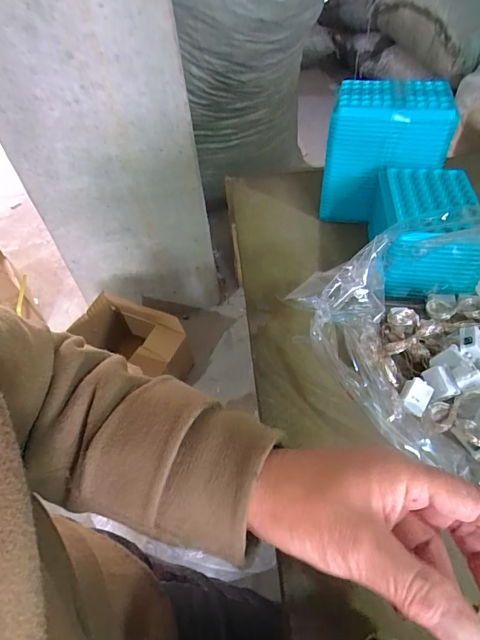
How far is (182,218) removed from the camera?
3.483 feet

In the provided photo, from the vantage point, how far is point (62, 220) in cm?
100.9

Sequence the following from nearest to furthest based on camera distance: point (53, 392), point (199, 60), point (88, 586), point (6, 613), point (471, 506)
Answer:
point (6, 613)
point (471, 506)
point (53, 392)
point (88, 586)
point (199, 60)

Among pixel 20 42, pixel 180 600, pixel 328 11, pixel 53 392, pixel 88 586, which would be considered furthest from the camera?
pixel 328 11

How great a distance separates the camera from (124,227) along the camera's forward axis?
1.049 meters

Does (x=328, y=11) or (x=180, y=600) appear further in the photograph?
(x=328, y=11)

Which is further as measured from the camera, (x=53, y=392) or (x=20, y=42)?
(x=20, y=42)

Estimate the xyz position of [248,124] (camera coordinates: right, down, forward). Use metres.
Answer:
(0.031, -0.674, 1.317)

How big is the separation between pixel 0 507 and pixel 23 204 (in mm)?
2020

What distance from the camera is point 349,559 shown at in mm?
175

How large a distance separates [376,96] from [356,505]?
1.336 feet

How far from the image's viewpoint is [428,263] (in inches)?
14.33

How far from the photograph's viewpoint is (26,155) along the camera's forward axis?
881 mm

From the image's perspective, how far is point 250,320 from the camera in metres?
0.398

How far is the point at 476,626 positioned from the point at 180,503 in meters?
0.144

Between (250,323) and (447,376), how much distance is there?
7.29 inches

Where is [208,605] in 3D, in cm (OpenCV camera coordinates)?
(-3.1, 28.8, 38.4)

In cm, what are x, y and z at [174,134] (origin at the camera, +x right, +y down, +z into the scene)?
(-15.1, -43.0, 88.2)

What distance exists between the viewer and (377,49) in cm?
218.5

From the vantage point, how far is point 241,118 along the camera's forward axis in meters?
1.266

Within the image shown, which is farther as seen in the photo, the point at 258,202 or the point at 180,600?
the point at 258,202

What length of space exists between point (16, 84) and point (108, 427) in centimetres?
83.3

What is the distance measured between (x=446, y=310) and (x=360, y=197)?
0.173 metres
